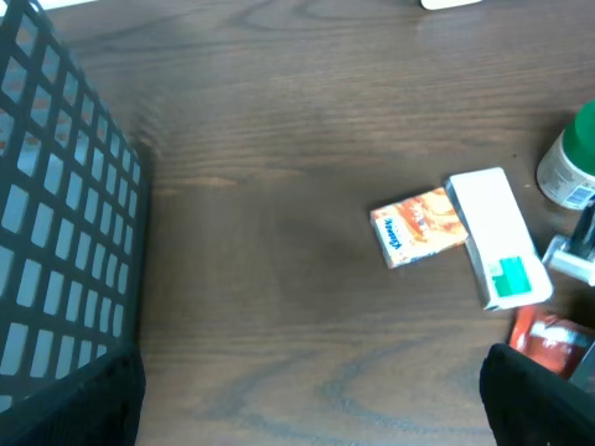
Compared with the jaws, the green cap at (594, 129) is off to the right.
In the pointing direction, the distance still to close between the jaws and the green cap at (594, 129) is 249 mm.
